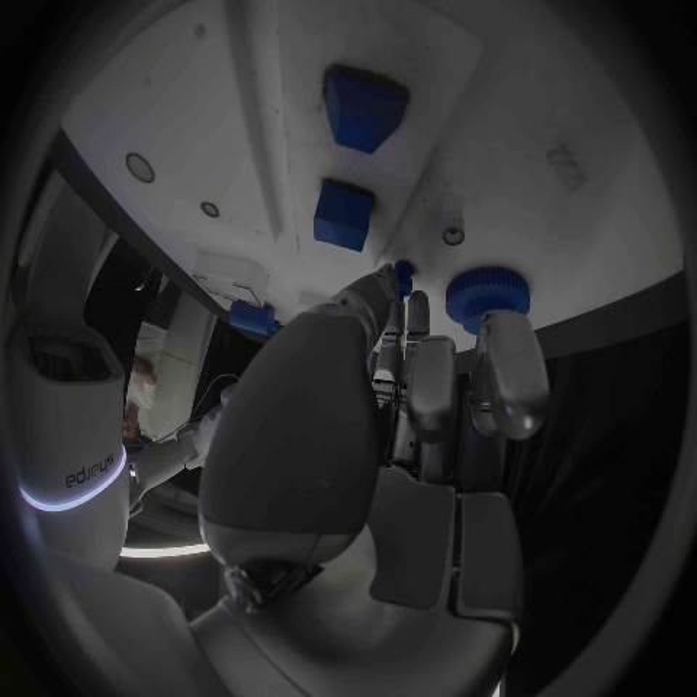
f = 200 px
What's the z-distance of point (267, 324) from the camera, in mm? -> Estimated at 246 mm.
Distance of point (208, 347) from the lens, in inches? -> 59 in or so.
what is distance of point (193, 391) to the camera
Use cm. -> 141 cm, roughly.
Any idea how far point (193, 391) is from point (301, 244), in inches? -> Roughly 76 in in a straight line.
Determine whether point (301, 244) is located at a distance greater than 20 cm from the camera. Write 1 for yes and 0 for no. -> 0
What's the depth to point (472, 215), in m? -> I'd say 0.07 m.
